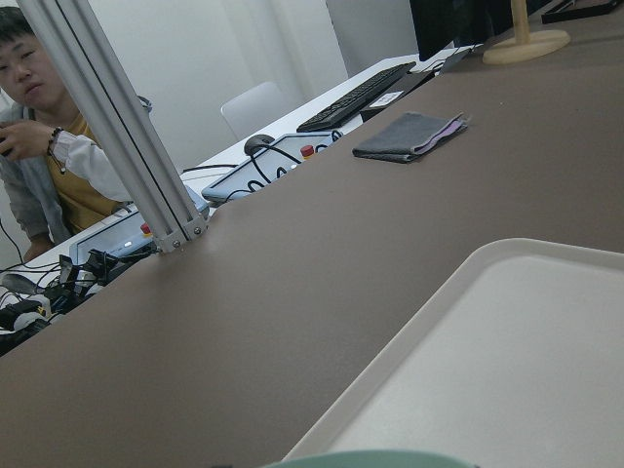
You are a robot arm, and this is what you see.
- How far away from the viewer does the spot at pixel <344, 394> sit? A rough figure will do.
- 29cm
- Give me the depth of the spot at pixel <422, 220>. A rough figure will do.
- 46cm
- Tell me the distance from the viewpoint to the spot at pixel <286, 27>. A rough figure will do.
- 246cm
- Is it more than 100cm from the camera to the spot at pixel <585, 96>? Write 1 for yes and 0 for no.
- 0
